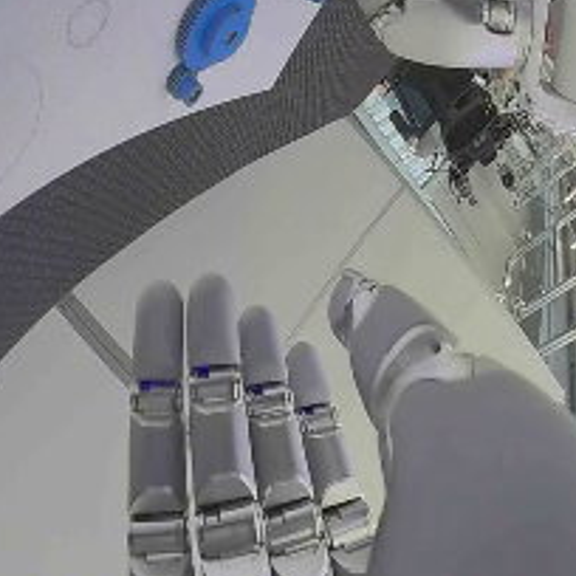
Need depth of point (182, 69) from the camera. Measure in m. Depth: 0.284 meters.
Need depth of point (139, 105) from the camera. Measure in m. Depth: 0.284 meters.
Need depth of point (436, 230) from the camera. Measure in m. Depth: 1.370 meters.
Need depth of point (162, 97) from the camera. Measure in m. Depth: 0.299 meters.
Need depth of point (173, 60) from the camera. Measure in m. Depth: 0.276 meters.
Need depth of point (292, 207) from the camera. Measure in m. Depth: 1.387 meters.
